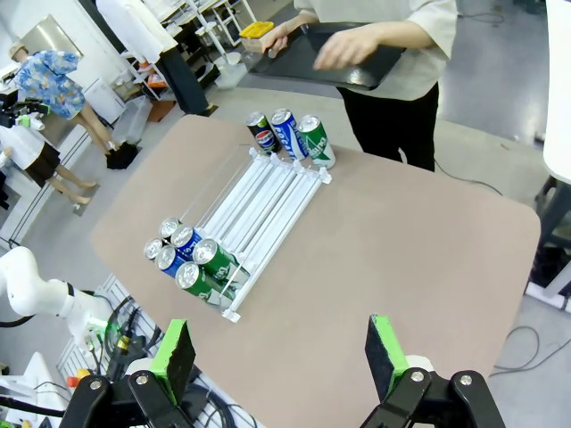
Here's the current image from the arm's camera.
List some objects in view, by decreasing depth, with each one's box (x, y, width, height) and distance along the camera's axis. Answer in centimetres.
black bag: [106, 143, 33, 26]; 292.2 cm
white can rack: [180, 145, 152, 178]; 75.7 cm
black pepsi can: [245, 111, 36, 42]; 75.2 cm
blue soda can: [271, 109, 38, 51]; 69.3 cm
green soda can: [297, 115, 38, 54]; 64.9 cm
blue soda can: [170, 225, 33, 36]; 60.3 cm
blue soda can: [155, 245, 31, 33]; 59.0 cm
green soda can: [193, 239, 57, 49]; 56.8 cm
green soda can: [175, 262, 60, 39]; 54.9 cm

